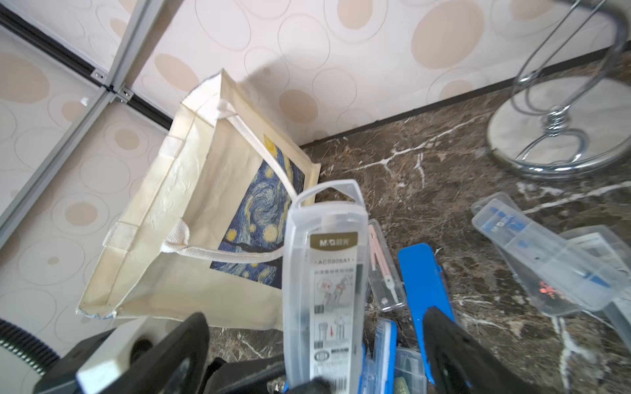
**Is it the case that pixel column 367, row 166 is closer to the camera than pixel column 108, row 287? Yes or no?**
No.

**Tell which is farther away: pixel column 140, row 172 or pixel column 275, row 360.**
Pixel column 140, row 172.

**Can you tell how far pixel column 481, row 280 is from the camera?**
28.4 centimetres.

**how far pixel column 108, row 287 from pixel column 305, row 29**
50.5 centimetres.

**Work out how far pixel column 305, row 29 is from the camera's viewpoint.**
40.4 centimetres.

